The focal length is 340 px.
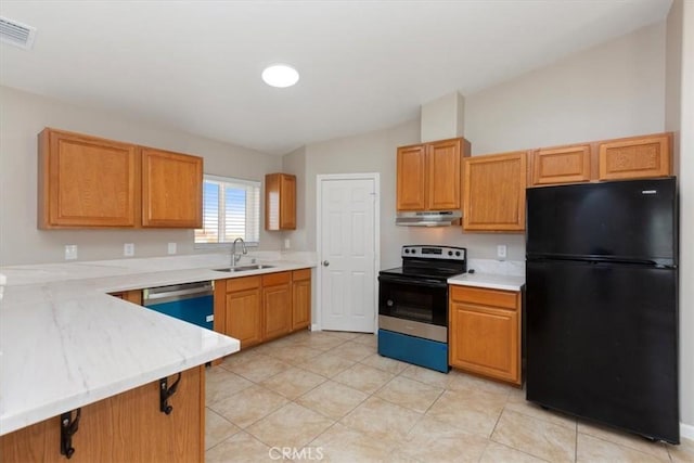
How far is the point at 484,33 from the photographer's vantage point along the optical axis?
99.7 inches

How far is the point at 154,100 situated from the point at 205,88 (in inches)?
18.6

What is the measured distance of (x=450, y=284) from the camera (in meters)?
3.02

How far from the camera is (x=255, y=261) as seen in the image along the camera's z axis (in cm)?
432

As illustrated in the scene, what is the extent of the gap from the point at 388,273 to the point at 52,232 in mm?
2911

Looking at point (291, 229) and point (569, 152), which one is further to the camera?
point (291, 229)

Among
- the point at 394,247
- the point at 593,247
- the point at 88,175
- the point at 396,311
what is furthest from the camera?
the point at 394,247

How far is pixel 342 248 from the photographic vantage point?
4.25 meters

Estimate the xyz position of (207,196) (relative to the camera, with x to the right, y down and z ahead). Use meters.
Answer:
(-1.62, -0.40, 3.91)

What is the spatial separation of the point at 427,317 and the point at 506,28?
2.44 meters

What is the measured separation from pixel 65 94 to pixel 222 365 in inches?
104

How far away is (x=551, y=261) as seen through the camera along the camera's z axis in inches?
93.0

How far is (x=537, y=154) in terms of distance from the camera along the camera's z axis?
9.19 feet

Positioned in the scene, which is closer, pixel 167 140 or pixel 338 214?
pixel 167 140

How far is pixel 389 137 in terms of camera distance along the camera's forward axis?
407 centimetres

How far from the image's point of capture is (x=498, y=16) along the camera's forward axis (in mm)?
2369

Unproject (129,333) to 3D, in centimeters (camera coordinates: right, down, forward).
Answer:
(-87, 41, 135)

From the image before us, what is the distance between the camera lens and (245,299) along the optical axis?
3.49 m

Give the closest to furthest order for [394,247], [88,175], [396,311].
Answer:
[88,175], [396,311], [394,247]

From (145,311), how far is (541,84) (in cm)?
361

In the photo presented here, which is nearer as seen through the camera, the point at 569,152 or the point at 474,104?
the point at 569,152

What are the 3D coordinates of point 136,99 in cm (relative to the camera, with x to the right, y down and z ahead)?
(-180, -113, 288)

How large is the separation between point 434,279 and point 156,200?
2.62m
